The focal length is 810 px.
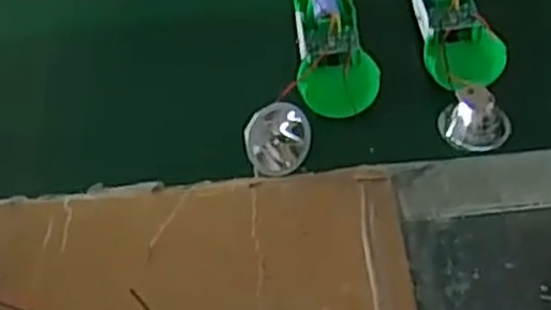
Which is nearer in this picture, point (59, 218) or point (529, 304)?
point (529, 304)

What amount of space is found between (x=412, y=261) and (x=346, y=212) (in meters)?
0.044

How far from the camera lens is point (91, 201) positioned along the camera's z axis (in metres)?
0.456

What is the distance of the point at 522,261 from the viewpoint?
41.8cm

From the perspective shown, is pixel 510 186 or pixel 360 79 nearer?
pixel 510 186

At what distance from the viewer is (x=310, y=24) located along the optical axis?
517 mm

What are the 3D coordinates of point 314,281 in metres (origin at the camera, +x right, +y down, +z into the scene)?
(0.020, 0.065, 0.416)

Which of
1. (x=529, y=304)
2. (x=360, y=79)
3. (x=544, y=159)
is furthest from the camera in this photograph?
(x=360, y=79)

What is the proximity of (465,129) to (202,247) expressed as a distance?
0.169m

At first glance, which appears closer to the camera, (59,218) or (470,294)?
(470,294)

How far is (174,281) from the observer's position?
42.4 cm

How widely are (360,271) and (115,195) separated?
0.480 ft

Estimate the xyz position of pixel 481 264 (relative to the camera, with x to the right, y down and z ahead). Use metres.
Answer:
(0.107, 0.057, 0.419)

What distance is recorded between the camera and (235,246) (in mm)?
435

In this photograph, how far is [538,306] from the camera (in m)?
0.403

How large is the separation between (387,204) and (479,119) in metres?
0.081

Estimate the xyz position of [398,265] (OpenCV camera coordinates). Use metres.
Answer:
(0.063, 0.057, 0.415)

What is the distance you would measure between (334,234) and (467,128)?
0.354 ft

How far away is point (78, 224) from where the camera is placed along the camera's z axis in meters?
0.448

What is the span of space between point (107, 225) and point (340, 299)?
0.135m

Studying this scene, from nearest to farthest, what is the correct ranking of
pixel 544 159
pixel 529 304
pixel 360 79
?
pixel 529 304
pixel 544 159
pixel 360 79

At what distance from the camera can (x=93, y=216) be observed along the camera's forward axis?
0.450 m

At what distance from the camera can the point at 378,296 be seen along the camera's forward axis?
405 mm
